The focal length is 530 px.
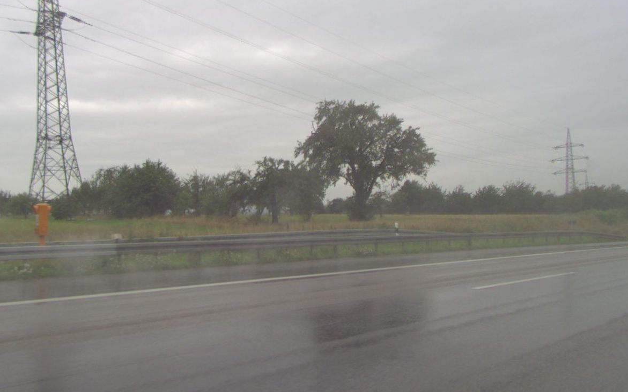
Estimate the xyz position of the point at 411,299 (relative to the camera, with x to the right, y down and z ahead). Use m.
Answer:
(1.66, 1.73, 9.47)

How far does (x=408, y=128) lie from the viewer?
62095 millimetres

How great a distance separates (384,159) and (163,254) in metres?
44.9

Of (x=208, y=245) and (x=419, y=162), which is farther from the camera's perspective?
(x=419, y=162)

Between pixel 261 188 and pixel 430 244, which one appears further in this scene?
pixel 261 188

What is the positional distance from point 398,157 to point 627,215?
1018 inches

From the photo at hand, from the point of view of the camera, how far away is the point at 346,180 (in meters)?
59.8

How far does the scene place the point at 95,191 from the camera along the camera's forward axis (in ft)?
239

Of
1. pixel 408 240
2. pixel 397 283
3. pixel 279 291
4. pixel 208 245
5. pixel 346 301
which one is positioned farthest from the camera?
pixel 408 240

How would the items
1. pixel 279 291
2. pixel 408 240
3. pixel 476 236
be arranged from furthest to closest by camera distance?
pixel 476 236 → pixel 408 240 → pixel 279 291

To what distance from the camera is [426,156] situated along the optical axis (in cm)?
5804

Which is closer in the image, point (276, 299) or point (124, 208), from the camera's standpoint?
point (276, 299)

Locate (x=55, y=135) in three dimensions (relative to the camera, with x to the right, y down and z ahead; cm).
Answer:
(-2978, -680, 5848)

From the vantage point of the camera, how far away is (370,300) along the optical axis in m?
9.51

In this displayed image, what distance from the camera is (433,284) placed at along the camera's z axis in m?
12.0

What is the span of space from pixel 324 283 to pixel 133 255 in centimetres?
610

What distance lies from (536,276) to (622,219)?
2095 inches

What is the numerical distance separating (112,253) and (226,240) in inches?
158

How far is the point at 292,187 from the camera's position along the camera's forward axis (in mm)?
41093

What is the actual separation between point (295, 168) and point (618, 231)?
32.1 m

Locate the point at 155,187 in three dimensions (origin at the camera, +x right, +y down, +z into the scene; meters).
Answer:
(-18.54, -0.95, 60.50)

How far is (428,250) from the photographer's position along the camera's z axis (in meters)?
25.0

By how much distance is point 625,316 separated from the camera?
337 inches
